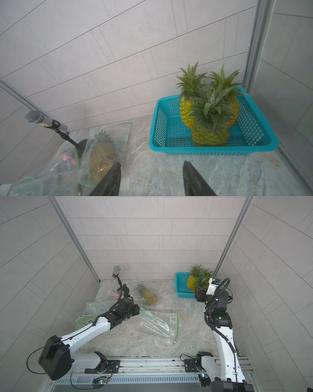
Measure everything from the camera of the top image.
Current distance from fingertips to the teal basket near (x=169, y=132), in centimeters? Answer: The gap is 44.6 cm.
